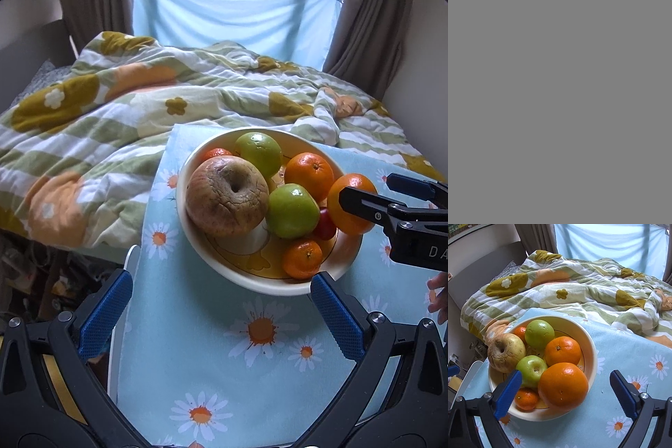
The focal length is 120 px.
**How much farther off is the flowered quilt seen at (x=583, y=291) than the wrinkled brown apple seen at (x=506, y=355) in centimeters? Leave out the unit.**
42.0

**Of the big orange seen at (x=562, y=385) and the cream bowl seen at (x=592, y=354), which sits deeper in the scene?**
cream bowl

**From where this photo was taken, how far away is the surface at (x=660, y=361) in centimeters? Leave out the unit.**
16.2

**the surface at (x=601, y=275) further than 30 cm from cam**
Yes

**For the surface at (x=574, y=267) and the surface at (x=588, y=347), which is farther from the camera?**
surface at (x=574, y=267)

